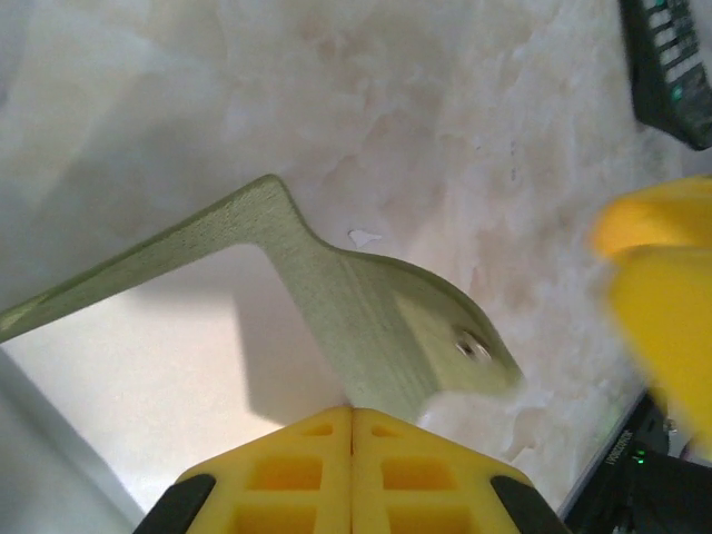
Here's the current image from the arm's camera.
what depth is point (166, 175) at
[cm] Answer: 12.0 centimetres
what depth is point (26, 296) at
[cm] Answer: 10.0 centimetres
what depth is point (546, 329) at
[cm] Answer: 26.2 centimetres
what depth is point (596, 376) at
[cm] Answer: 31.3 centimetres
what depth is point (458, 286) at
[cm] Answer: 20.6 centimetres
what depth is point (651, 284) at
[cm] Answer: 8.3 centimetres
